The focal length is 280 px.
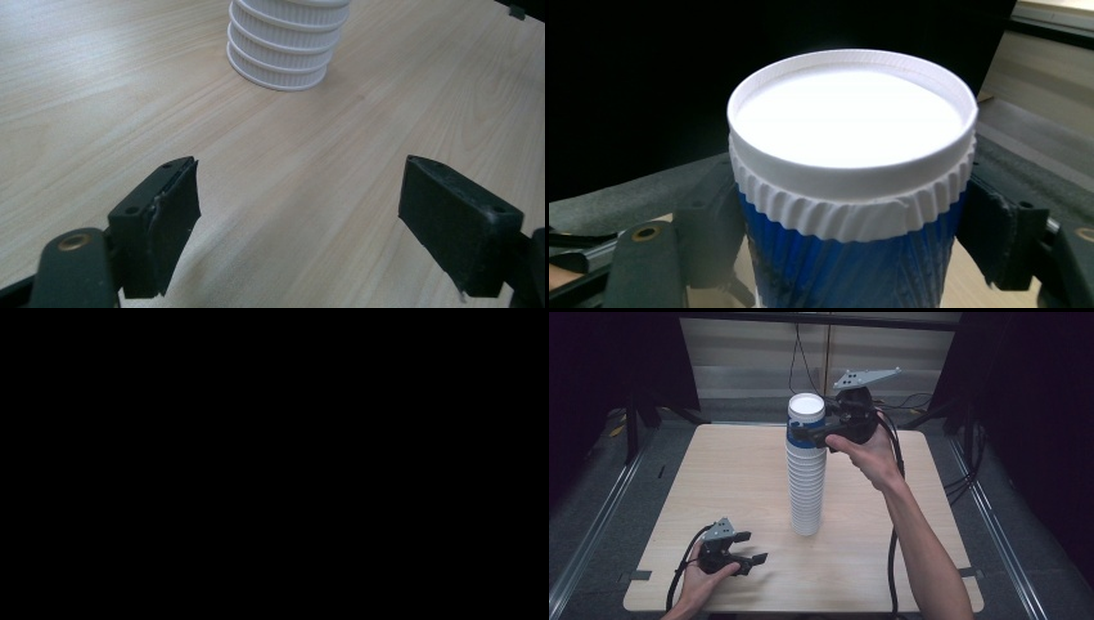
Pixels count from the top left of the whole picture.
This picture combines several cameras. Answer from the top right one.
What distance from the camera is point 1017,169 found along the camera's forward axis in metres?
1.52

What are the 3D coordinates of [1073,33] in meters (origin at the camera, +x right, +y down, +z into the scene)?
(0.837, -0.397, 0.921)

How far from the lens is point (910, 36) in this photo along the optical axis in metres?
1.15

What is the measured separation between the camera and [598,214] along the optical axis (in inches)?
57.29

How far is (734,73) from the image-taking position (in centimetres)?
105.1

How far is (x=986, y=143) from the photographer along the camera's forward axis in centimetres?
171.2

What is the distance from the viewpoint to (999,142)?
169.3 cm

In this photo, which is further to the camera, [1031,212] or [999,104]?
[999,104]

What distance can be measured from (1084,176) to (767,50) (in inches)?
65.22

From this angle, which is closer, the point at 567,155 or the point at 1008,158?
the point at 567,155

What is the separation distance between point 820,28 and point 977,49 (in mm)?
729

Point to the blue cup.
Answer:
[851,256]

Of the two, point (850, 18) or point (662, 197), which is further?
point (662, 197)

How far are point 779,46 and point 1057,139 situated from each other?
1.69 m

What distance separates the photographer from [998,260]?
0.07m

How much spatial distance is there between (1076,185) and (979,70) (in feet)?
2.57

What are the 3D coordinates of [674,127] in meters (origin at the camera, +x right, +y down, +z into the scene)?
(-0.586, -0.104, 1.112)

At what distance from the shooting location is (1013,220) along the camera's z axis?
6.8 centimetres
